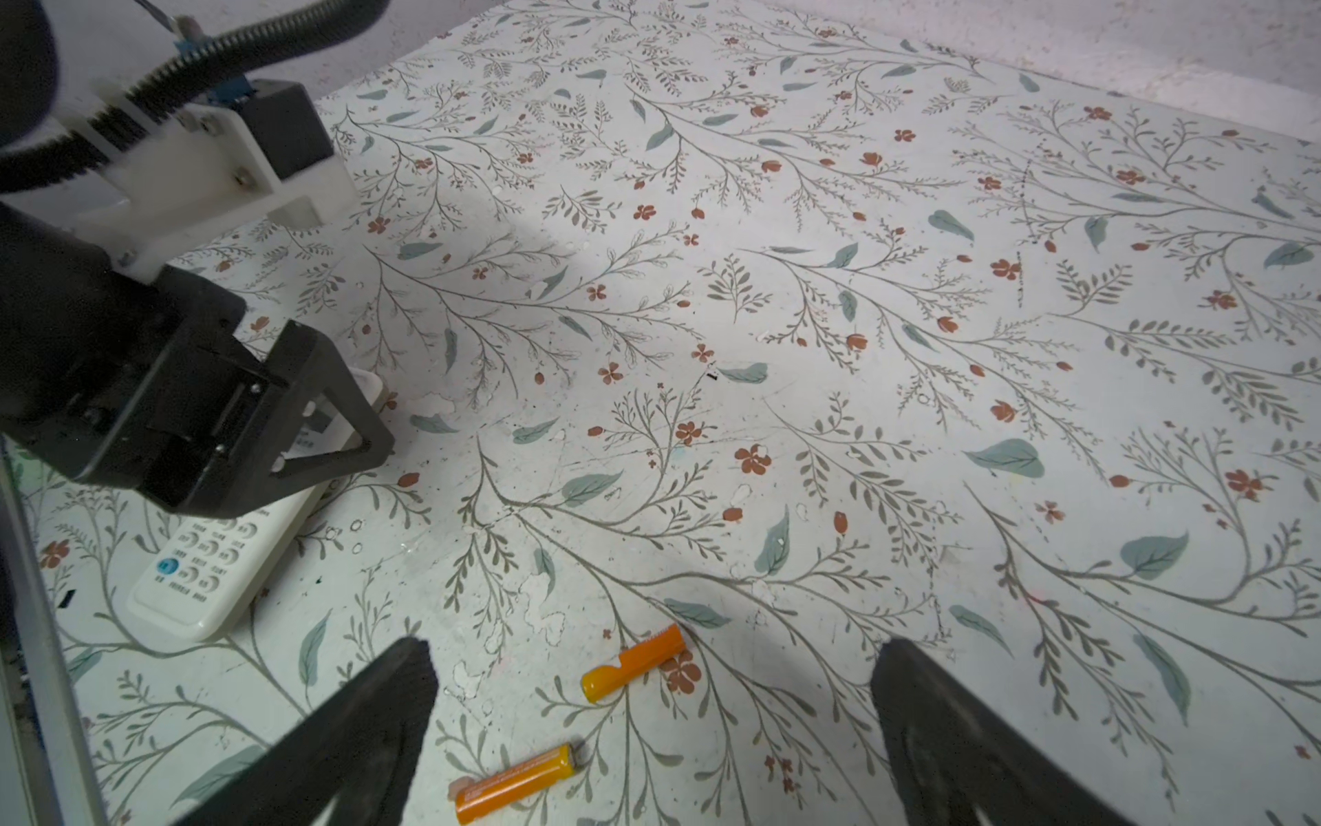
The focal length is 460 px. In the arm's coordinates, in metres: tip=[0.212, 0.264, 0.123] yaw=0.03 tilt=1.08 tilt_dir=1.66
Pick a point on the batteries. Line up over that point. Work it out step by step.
Batteries: at (634, 661)
Where the gripper would land: (682, 704)
Offset right in the image ≈ -0.018 m
Offset up in the image ≈ 0.014 m
Image right, in the arm's axes = (cos(yaw), sin(yaw)) = (cos(0.03), sin(0.03)) = (1.000, 0.030)
Image up, in the arm's axes = (-sin(yaw), cos(yaw)) = (-0.030, 1.000)
Move = offset right × image right + offset up × image up = -0.018 × (1.000, 0.030) + 0.014 × (-0.030, 1.000) = (-0.018, 0.013) m
Goal = tip + move = (0.212, 0.264) + (-0.018, 0.013) = (0.194, 0.277) m
Distance to move = √((-0.018)² + 0.013²) = 0.022 m
Lined up already (within 0.02 m)? 0.022 ≥ 0.02, so no
